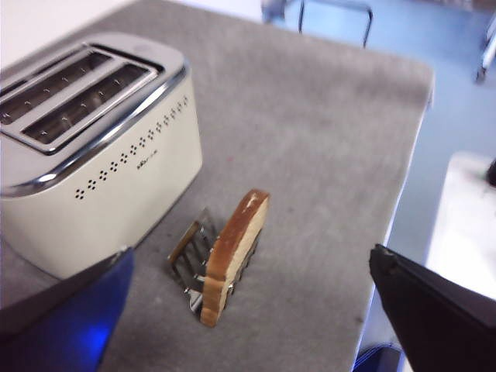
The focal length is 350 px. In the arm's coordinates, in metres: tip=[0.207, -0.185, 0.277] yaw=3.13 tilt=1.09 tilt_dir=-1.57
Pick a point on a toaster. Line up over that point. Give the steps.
Toaster: at (94, 154)
Spot straight below the gripper: below the image
Offset right in the image ≈ -0.143 m
Offset up in the image ≈ 0.160 m
Image right, in the arm's axes = (cos(yaw), sin(yaw)) = (cos(3.13), sin(3.13)) = (-1.000, 0.012)
Image up, in the arm's axes = (-sin(yaw), cos(yaw)) = (-0.012, -1.000)
Move = offset right × image right + offset up × image up = -0.143 × (-1.000, 0.012) + 0.160 × (-0.012, -1.000) = (0.141, -0.162) m
New position = tip + move = (0.207, -0.185) + (0.141, -0.162) = (0.348, -0.347) m
Distance to move = √(0.141² + (-0.162)²) = 0.215 m
Lined up to begin with (within 0.02 m)? 0.215 ≥ 0.02, so no
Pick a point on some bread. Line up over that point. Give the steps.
Bread: at (232, 253)
Spot straight below the gripper: below the image
Offset right in the image ≈ -0.022 m
Offset up in the image ≈ 0.074 m
Image right, in the arm's axes = (cos(yaw), sin(yaw)) = (cos(3.13), sin(3.13)) = (-1.000, 0.012)
Image up, in the arm's axes = (-sin(yaw), cos(yaw)) = (-0.012, -1.000)
Move = offset right × image right + offset up × image up = -0.022 × (-1.000, 0.012) + 0.074 × (-0.012, -1.000) = (0.021, -0.074) m
New position = tip + move = (0.207, -0.185) + (0.021, -0.074) = (0.228, -0.259) m
Distance to move = √(0.021² + (-0.074)²) = 0.077 m
Lined up to begin with (within 0.02 m)? 0.077 ≥ 0.02, so no
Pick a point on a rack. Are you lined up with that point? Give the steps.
Rack: at (190, 253)
Spot straight below the gripper: below the image
Offset right in the image ≈ -0.090 m
Offset up in the image ≈ 0.163 m
Image right, in the arm's axes = (cos(yaw), sin(yaw)) = (cos(3.13), sin(3.13)) = (-1.000, 0.012)
Image up, in the arm's axes = (-sin(yaw), cos(yaw)) = (-0.012, -1.000)
Move = offset right × image right + offset up × image up = -0.090 × (-1.000, 0.012) + 0.163 × (-0.012, -1.000) = (0.088, -0.164) m
New position = tip + move = (0.207, -0.185) + (0.088, -0.164) = (0.295, -0.349) m
Distance to move = √(0.088² + (-0.164)²) = 0.186 m
Lined up (within 0.02 m)? 0.186 ≥ 0.02, so no
